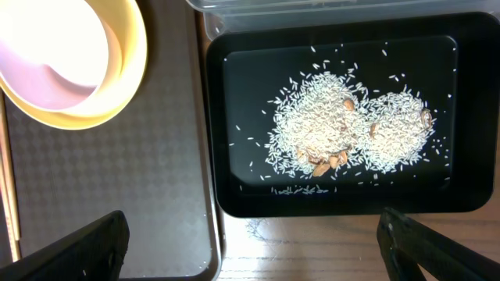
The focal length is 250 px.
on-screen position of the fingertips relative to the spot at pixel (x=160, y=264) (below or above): above
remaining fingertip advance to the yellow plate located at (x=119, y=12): 0.237 m
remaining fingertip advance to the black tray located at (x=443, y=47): 0.210 m
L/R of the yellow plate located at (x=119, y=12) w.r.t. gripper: left
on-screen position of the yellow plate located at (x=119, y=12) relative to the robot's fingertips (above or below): above
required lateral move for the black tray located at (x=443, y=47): right
